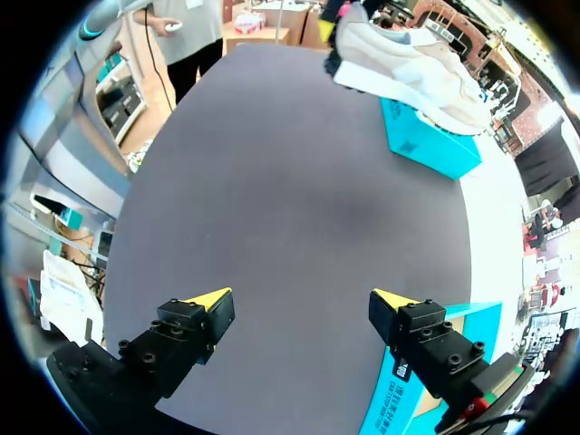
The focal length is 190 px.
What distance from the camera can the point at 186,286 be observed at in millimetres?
289

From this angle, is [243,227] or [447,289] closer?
[243,227]

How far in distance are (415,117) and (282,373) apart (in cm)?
61.5

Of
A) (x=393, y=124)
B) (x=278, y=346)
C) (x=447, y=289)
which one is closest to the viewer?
(x=278, y=346)

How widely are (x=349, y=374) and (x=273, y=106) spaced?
664 millimetres

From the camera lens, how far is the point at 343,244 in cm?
36.3

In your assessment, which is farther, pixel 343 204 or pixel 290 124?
pixel 290 124

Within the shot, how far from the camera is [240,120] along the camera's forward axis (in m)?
0.415

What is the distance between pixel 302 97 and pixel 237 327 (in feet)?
1.957

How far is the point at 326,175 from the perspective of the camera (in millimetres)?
403

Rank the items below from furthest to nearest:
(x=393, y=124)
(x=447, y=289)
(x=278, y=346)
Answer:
1. (x=393, y=124)
2. (x=447, y=289)
3. (x=278, y=346)

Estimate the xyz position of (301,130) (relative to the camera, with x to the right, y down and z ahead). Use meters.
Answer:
(-0.003, -0.226, 0.432)

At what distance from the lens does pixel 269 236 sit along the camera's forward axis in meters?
0.344

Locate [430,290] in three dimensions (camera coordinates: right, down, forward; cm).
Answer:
(30.6, 16.2, 36.4)

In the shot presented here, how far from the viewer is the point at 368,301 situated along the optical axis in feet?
1.103

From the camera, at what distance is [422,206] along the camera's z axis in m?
0.429

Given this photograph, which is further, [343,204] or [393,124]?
[393,124]

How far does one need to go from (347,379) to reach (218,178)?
49.2 cm

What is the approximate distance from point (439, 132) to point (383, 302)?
18.57 inches

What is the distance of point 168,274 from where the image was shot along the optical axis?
0.944 ft

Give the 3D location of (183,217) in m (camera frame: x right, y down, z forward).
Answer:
(-0.235, -0.010, 0.325)

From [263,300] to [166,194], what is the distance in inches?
11.75

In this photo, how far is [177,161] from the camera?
356 mm
